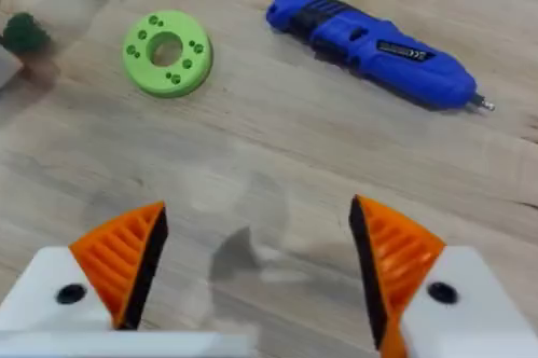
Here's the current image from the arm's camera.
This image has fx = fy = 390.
**Question:** teleop here, will the green disc seen at column 167, row 81 fit between the pads at 20 centimeters open? Write 1 for yes and 0 for no.
**Answer:** 1

**Question:** What depth does the camera see the green disc seen at column 167, row 81 at? Measure in centimeters. Roughly is fine.
**Answer:** 40 centimeters

